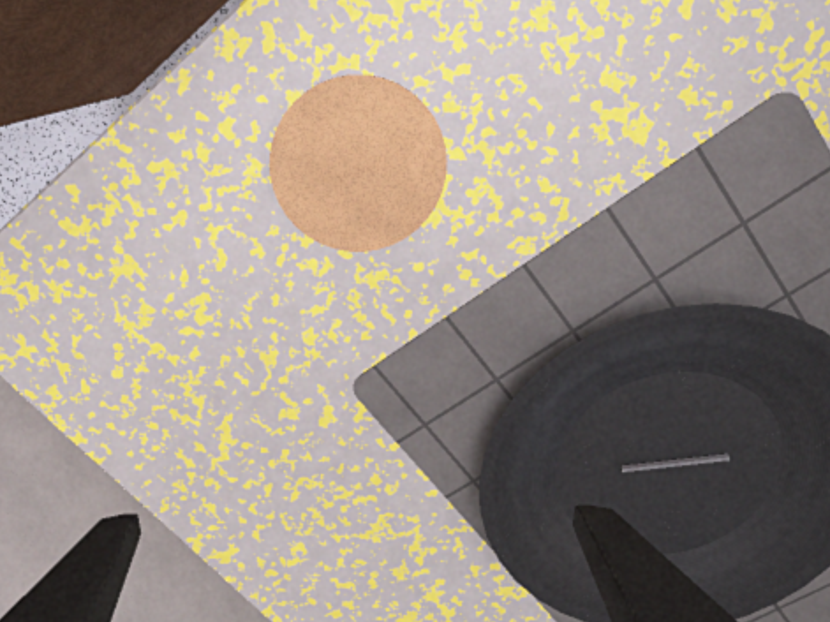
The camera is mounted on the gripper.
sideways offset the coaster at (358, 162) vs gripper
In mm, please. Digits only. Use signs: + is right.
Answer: 7
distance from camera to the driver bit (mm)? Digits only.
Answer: 430
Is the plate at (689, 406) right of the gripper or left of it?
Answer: right
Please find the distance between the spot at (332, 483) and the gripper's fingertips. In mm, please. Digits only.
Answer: 371
